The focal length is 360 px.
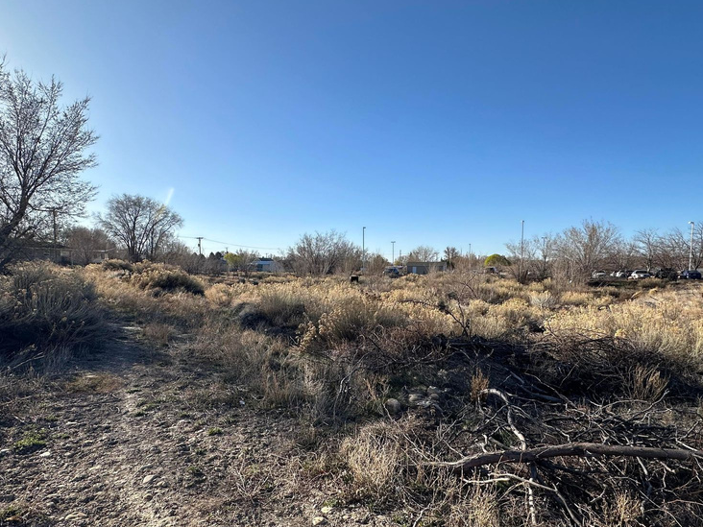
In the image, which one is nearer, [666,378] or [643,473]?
[643,473]

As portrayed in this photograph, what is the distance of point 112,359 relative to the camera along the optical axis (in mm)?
5754

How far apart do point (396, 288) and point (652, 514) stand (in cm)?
1344

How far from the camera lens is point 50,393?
411 centimetres

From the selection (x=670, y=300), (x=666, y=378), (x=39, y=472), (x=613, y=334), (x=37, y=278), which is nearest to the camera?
(x=39, y=472)

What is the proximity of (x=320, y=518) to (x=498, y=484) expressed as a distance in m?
1.27

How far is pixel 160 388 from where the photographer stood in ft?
15.0

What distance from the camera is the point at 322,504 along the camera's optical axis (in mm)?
2315

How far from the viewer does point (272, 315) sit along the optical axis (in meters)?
8.76

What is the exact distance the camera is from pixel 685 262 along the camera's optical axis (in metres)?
45.9

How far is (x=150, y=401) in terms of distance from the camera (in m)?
4.11

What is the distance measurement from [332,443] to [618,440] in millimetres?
2311

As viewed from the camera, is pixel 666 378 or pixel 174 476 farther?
pixel 666 378

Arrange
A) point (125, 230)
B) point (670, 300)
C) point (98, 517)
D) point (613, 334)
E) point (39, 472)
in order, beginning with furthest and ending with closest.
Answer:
point (125, 230), point (670, 300), point (613, 334), point (39, 472), point (98, 517)

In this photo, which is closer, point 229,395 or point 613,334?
point 229,395

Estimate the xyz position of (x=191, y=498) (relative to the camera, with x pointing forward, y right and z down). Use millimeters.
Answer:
(2337, -1122, 1668)

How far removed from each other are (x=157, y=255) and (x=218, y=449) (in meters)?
41.1

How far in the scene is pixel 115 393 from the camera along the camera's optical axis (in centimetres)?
434

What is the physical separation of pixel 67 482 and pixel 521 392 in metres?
4.39

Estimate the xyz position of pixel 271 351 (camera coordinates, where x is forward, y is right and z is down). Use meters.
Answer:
(5.92, -1.35, 1.55)

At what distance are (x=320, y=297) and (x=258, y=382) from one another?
187 inches

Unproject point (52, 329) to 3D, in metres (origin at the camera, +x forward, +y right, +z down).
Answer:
(6.03, -5.09, 1.19)

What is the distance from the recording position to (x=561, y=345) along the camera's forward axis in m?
4.65
